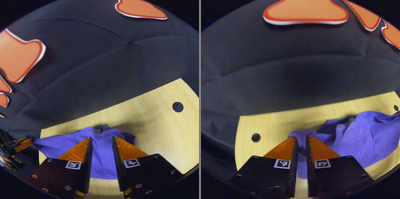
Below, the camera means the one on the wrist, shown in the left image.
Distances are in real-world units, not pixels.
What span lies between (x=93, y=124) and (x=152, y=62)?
0.404 meters

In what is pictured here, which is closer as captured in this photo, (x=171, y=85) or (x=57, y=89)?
(x=57, y=89)

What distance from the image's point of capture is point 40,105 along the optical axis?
0.977 feet

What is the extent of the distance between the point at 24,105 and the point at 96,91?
0.999 feet

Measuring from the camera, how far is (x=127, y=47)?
0.177 m

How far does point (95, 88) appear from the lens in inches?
11.53

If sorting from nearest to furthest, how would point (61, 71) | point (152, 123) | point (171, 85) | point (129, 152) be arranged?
point (129, 152), point (61, 71), point (152, 123), point (171, 85)

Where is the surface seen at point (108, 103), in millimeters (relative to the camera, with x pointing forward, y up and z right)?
(412, -21, 45)

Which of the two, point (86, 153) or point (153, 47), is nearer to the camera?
point (86, 153)

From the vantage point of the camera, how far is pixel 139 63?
226mm

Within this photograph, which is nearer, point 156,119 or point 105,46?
point 105,46

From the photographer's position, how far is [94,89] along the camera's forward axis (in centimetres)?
29.6

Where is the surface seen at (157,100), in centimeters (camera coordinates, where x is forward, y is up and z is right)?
(34.6, -0.1, 26.8)

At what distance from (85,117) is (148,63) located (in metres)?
0.429

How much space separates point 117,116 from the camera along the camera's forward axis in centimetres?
39.9

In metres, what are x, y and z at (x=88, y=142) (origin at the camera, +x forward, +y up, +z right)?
(0.121, -0.075, -0.016)

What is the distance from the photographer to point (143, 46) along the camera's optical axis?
0.175m

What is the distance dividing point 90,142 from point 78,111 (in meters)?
0.306

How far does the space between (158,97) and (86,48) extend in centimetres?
37.7

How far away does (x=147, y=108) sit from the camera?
0.350 meters

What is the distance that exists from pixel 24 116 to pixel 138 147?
1.851ft

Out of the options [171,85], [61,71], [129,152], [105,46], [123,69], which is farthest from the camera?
[171,85]

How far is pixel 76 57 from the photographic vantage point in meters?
0.180
